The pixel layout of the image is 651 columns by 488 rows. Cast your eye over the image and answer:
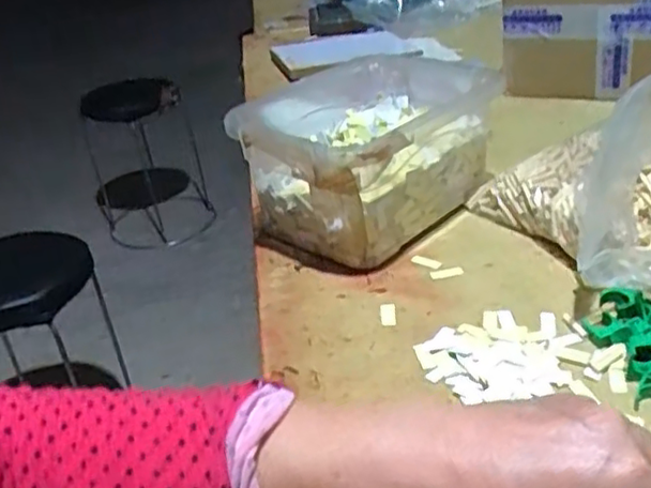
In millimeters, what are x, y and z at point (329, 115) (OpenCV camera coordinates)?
(4, -133, 717)

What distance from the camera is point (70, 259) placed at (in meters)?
1.25

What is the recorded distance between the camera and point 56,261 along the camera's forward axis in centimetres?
124.8

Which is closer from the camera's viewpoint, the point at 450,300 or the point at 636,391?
the point at 636,391

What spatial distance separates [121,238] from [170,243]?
15.4 centimetres

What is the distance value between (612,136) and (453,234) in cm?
19.4

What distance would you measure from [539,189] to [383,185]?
0.466 feet

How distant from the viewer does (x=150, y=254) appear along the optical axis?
2048 millimetres

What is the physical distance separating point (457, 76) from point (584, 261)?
322 mm

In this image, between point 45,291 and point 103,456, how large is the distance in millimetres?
909

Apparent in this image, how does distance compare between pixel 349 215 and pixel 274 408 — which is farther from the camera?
pixel 349 215

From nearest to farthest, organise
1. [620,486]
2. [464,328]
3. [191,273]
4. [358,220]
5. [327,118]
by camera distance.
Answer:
[620,486] < [464,328] < [358,220] < [327,118] < [191,273]

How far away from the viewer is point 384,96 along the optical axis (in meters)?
0.74

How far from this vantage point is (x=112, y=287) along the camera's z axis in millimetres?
1954

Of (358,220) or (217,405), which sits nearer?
(217,405)

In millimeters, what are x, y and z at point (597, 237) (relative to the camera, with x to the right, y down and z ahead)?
(195, -5, 492)

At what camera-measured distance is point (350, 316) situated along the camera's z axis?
56.2cm

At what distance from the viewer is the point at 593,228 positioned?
1.644 feet

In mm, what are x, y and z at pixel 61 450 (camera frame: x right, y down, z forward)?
(-117, 91, 314)

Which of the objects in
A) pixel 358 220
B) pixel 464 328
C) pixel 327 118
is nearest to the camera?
pixel 464 328

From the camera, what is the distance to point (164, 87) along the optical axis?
6.062ft

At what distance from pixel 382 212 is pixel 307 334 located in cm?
12.8

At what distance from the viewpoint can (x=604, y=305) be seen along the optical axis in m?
0.52
